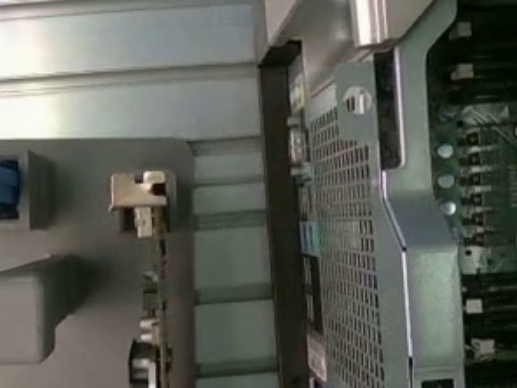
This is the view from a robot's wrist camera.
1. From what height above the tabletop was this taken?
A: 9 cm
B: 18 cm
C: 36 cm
C: 36 cm
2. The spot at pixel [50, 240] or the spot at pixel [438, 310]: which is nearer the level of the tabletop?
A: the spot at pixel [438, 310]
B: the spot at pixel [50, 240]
B: the spot at pixel [50, 240]
